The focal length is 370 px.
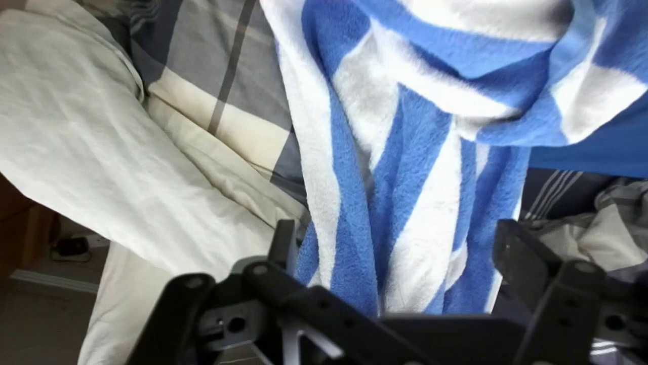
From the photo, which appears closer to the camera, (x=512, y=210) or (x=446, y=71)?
(x=446, y=71)

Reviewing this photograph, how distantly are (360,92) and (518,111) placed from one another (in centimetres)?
14.5

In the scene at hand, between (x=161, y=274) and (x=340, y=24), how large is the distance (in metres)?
0.36

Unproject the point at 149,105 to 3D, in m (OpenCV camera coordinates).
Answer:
(-0.186, -0.084, 0.392)

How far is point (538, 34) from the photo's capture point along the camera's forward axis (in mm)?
261

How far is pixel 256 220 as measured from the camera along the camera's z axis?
1.361 feet

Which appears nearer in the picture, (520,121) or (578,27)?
(578,27)

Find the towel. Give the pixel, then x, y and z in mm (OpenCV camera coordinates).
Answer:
[420, 167], at (91, -16, 359)

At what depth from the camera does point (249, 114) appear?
0.40 meters

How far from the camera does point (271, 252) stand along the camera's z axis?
0.13 metres

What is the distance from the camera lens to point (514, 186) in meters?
0.39

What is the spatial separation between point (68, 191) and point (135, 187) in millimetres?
64

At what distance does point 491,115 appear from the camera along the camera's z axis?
30.1 centimetres

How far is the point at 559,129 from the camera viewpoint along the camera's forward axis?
29.0cm

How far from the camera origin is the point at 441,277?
40.9cm

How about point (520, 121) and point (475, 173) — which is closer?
point (520, 121)

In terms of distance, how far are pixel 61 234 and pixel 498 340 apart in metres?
1.45

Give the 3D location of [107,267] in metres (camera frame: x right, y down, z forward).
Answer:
(-0.294, 0.112, 0.498)
